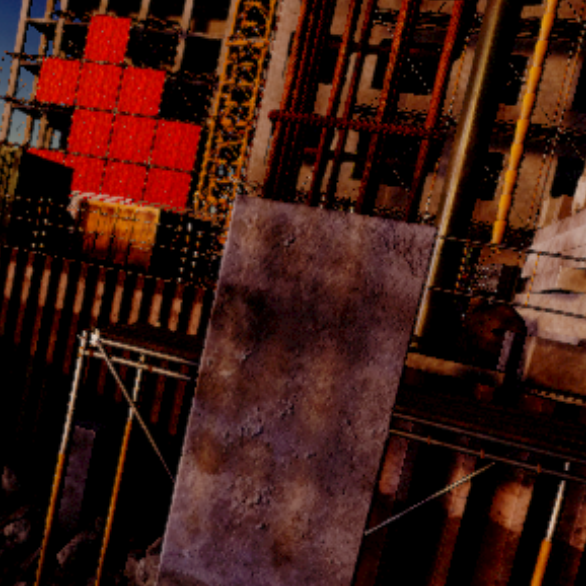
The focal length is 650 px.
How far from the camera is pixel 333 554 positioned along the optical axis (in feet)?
6.55

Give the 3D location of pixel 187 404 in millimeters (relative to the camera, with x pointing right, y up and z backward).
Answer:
(-2513, -2623, -14949)

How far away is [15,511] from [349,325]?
14.6m

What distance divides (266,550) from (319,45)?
5.67ft

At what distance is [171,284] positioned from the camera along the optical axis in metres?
15.1

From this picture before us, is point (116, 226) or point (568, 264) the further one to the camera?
point (116, 226)

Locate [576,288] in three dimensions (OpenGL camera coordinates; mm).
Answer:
(3725, 30, -9626)

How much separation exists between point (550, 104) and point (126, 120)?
118 ft

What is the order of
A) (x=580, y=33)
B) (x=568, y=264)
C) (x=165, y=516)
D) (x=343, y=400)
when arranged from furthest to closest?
(x=580, y=33), (x=165, y=516), (x=568, y=264), (x=343, y=400)

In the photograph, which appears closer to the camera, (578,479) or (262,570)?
(262,570)

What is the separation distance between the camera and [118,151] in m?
54.8

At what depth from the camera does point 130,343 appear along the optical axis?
5100mm

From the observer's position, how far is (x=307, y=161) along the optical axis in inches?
1520

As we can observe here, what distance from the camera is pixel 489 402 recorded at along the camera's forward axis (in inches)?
246

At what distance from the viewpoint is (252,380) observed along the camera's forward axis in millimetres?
2034

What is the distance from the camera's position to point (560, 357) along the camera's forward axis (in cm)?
753

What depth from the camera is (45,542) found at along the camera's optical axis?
5063mm

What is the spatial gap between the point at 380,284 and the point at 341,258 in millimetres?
136

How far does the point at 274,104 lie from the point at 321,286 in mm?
30054

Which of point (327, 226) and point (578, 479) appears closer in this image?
point (327, 226)

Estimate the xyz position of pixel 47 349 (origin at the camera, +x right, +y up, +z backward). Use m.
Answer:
(-6.17, -1.42, -15.46)

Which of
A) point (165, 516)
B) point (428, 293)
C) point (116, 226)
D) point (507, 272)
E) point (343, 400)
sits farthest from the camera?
point (507, 272)

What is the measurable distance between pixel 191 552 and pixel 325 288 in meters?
0.95
